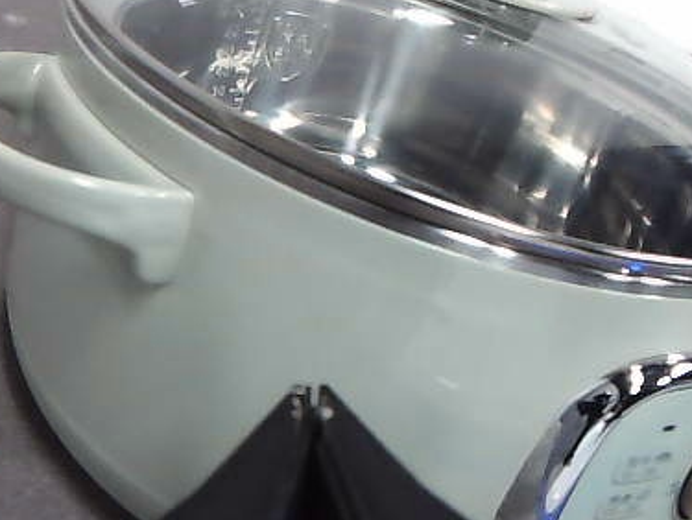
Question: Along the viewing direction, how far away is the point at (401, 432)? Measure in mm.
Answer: 194mm.

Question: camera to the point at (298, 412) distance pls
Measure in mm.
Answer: 119mm.

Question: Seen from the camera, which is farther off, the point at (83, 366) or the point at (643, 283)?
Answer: The point at (83, 366).

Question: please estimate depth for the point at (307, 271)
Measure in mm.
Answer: 181mm.

